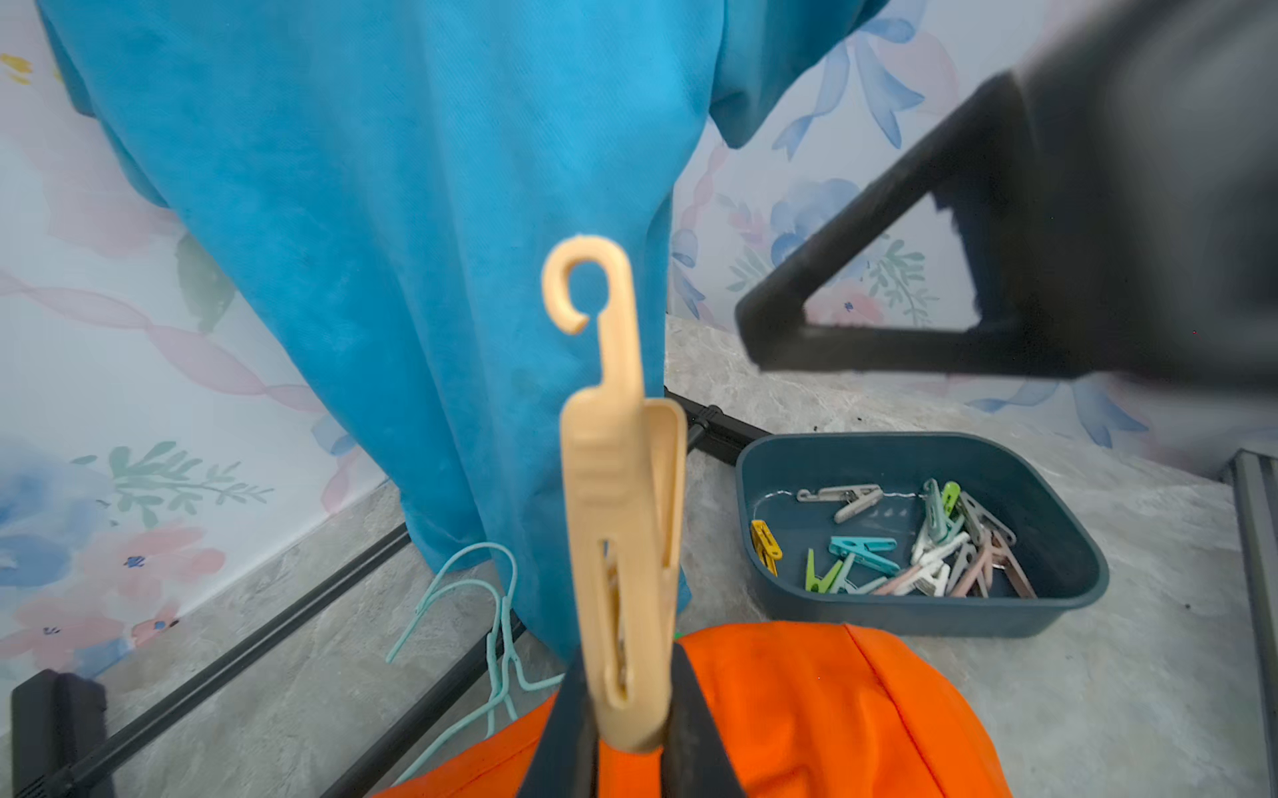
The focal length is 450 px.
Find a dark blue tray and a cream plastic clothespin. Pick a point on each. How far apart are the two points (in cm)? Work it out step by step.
Dark blue tray: pixel (845, 458), depth ≈ 43.7 cm
Cream plastic clothespin: pixel (623, 433), depth ≈ 6.7 cm
Gap across the image ≈ 21.6 cm
Depth gap = 43.7 - 6.7 = 37.0 cm
Straight-line distance = sqrt(gap across the image^2 + depth gap^2) = sqrt(21.6^2 + 37.0^2) = 42.8 cm
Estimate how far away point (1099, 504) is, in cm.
41.9
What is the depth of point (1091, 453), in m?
0.46
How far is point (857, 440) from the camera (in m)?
0.43
